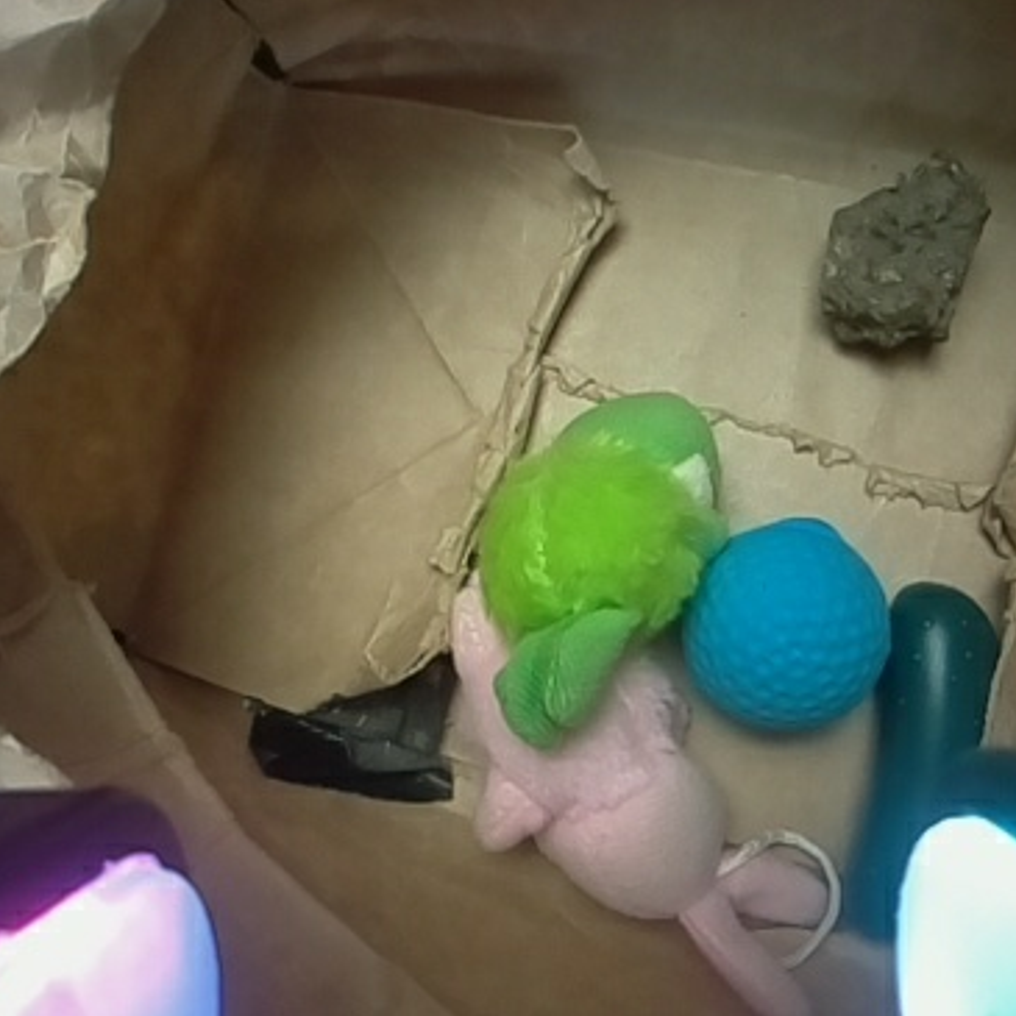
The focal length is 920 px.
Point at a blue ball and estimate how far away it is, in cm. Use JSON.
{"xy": [789, 630], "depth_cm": 17.0}
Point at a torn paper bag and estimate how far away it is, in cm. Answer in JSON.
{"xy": [332, 315], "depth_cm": 23.0}
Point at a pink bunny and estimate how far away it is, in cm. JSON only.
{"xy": [622, 803], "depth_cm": 17.5}
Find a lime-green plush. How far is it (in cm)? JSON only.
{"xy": [591, 552], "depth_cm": 16.0}
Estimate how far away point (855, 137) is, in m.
0.211
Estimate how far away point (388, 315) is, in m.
0.227
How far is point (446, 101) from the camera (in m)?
0.228
